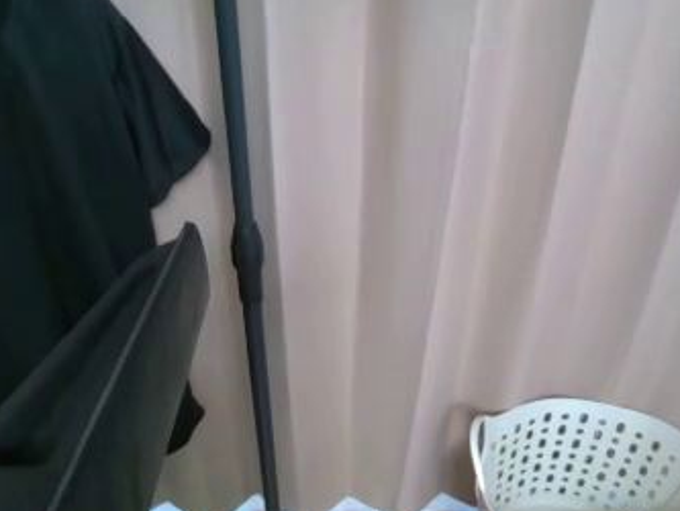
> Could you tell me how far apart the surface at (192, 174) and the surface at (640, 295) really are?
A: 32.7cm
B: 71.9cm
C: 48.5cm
B
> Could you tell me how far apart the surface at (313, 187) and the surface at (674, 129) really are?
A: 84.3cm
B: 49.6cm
B
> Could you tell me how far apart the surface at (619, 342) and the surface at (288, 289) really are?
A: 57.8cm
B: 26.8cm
A
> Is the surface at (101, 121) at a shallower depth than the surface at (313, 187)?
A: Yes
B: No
A
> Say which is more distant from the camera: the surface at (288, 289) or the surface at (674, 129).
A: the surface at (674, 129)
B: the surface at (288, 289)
B
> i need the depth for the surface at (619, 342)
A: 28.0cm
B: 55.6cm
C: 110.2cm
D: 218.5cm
C
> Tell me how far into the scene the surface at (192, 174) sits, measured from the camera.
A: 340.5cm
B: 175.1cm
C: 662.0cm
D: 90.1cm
D
